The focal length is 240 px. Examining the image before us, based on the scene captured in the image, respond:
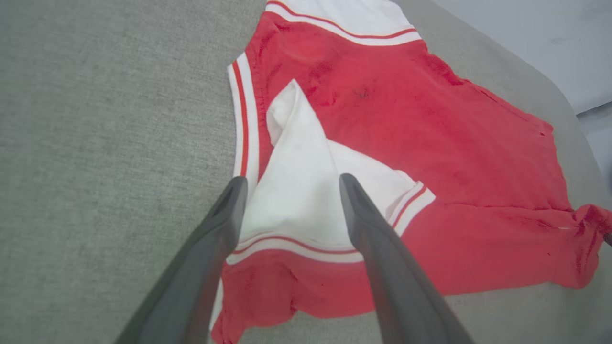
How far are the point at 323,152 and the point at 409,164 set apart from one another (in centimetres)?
10.1

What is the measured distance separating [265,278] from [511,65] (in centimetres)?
49.5

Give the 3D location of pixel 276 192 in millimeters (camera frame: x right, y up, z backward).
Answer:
(-16, -16, -131)

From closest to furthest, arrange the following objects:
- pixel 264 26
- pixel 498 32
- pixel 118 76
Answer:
pixel 118 76 → pixel 264 26 → pixel 498 32

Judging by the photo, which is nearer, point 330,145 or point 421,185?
point 330,145

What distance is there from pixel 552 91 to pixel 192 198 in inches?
24.89

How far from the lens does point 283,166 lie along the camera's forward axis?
13.5 cm

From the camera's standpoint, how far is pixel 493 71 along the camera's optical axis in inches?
12.92

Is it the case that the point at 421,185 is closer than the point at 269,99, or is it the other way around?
the point at 269,99

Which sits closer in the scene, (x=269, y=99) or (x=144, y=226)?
(x=144, y=226)

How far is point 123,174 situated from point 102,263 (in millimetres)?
46

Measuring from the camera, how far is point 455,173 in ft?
0.716

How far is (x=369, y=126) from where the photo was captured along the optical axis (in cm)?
19.7

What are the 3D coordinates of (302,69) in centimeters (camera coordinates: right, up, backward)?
(-0.2, 7.4, -18.2)

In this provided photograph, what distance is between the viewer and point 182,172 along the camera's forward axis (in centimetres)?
13.8

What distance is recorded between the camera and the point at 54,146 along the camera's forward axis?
0.385 ft

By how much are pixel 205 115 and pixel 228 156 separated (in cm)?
3.1

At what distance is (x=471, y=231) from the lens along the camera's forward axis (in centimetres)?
19.8

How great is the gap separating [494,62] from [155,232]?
1.544 ft

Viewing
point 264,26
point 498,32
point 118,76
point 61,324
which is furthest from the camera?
point 498,32

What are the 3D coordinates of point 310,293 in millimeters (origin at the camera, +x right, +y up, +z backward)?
(4, -80, -144)

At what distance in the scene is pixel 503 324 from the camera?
210mm

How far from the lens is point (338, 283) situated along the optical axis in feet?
0.477
